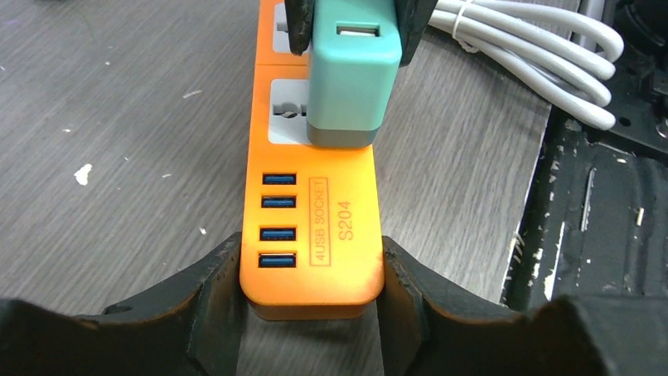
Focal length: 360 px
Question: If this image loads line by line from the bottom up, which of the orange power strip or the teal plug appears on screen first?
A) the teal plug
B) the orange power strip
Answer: B

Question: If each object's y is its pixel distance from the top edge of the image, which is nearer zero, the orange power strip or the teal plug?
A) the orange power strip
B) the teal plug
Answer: B

